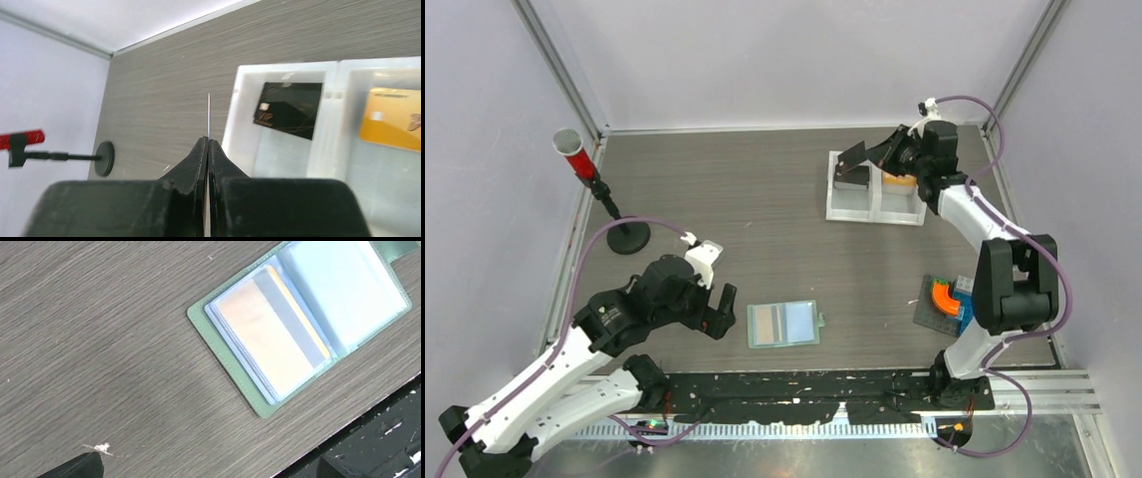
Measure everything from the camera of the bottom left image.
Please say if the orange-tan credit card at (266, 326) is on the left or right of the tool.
I'd say right.
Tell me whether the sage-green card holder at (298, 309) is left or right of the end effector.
Right for the sage-green card holder at (298, 309).
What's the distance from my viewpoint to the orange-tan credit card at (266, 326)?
It's roughly 284 mm from the lens.
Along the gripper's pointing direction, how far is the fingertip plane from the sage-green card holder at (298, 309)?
163 mm ahead.
